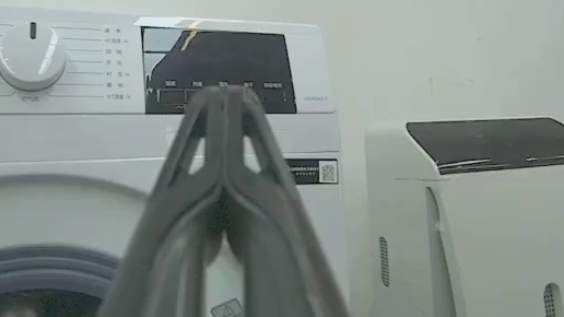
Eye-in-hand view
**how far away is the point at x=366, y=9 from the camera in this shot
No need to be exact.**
I'd say 1.19 m.

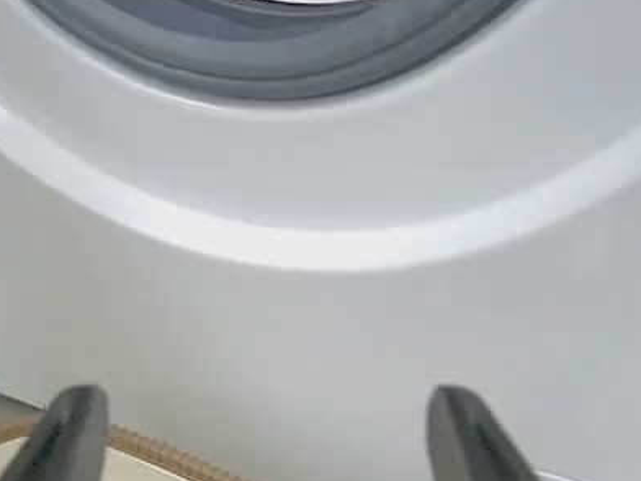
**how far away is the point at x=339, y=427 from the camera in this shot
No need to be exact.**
I'd say 0.46 m.

